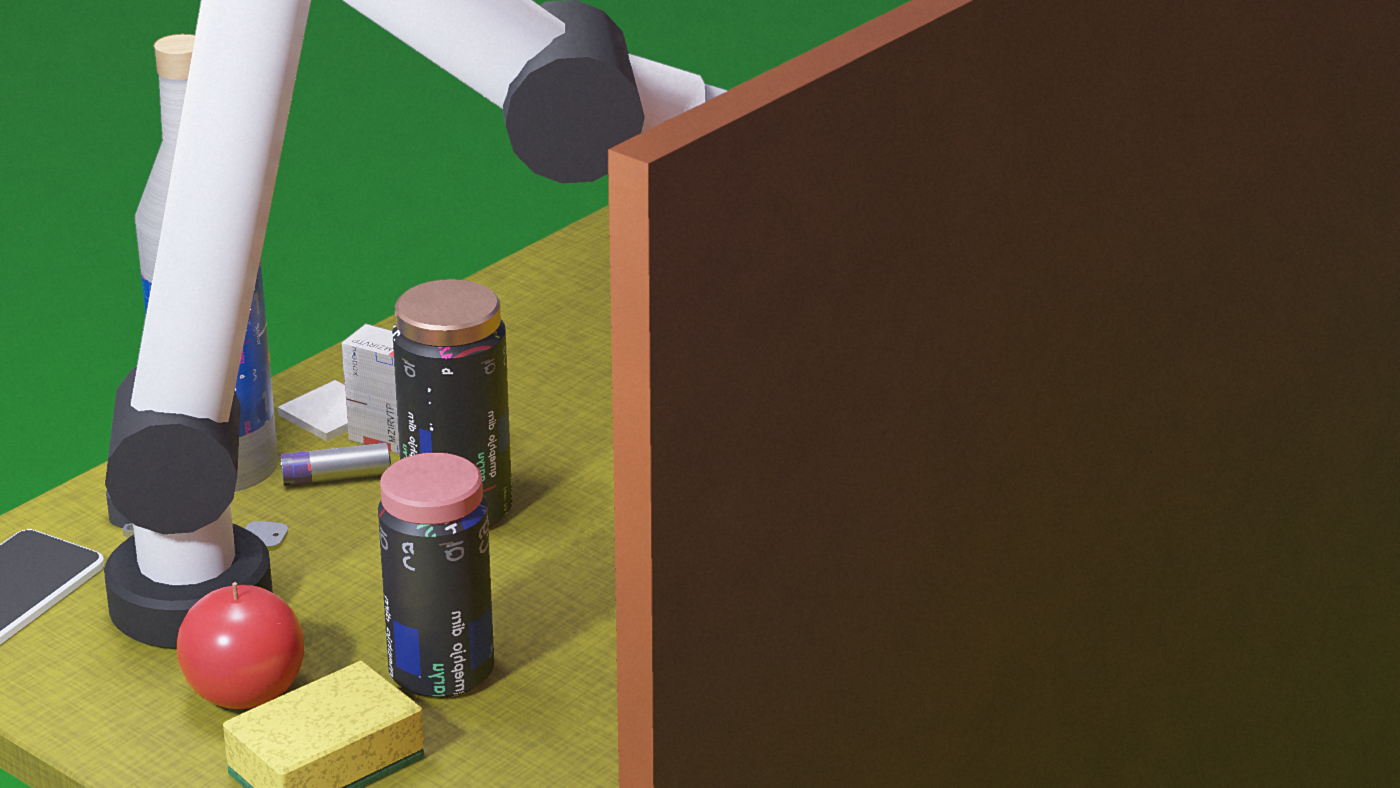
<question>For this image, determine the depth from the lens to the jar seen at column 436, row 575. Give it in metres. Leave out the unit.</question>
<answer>1.59</answer>
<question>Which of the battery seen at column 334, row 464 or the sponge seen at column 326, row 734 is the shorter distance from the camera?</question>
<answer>sponge</answer>
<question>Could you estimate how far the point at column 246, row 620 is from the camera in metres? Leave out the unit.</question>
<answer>1.59</answer>
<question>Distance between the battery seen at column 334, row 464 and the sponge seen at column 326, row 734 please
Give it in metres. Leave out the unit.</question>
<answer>0.32</answer>
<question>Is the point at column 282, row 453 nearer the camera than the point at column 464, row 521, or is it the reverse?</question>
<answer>point at column 464, row 521</answer>
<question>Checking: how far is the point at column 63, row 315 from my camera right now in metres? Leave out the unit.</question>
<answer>3.43</answer>
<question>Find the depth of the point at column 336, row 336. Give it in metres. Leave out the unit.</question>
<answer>3.39</answer>
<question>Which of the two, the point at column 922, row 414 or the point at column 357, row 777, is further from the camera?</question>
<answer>point at column 357, row 777</answer>
